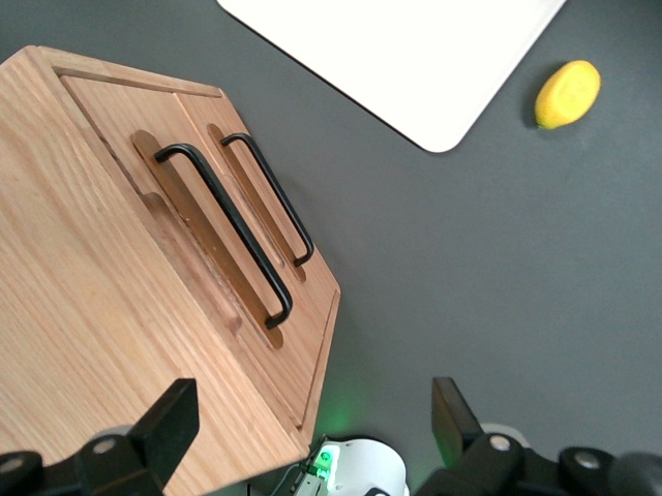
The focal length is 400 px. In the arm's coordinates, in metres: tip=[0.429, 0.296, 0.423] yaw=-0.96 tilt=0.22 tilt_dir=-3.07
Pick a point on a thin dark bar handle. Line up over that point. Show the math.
Thin dark bar handle: pixel (184, 149)
Where the gripper would land: (364, 190)
Error right in the image ≈ -0.121 m
Error up in the image ≈ 0.080 m
Image right, in the arm's axes = (cos(yaw), sin(yaw)) = (cos(-0.96), sin(-0.96)) = (0.574, -0.819)
Image up, in the arm's axes = (-sin(yaw), cos(yaw)) = (0.819, 0.574)
Move = error right · image right + error up · image up = -0.121 · (0.574, -0.819) + 0.080 · (0.819, 0.574) = (-0.004, 0.145) m
New position = tip + move = (0.429, 0.296) + (-0.004, 0.145) = (0.425, 0.441) m
Length of the move = √((-0.004)² + 0.145²) = 0.145 m
Lined up to begin with (within 0.02 m)? 0.145 ≥ 0.02, so no
